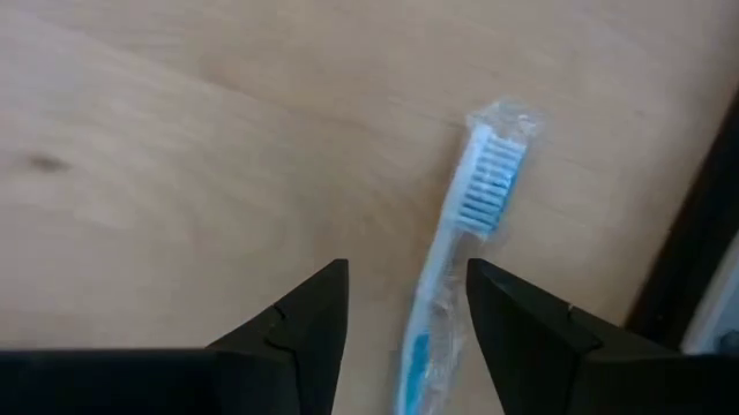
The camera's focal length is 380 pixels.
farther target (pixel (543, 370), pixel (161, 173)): pixel (161, 173)
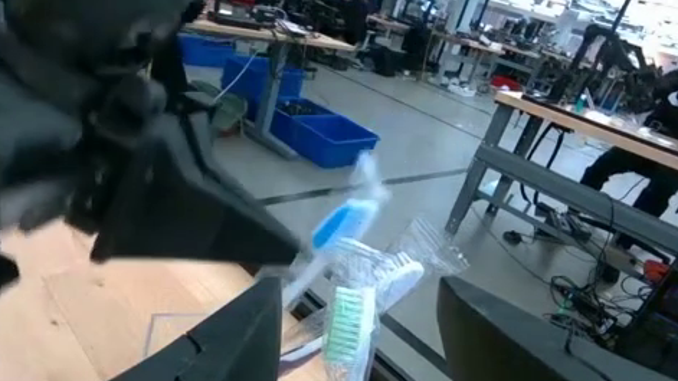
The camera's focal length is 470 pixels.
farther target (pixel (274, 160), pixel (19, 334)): pixel (274, 160)
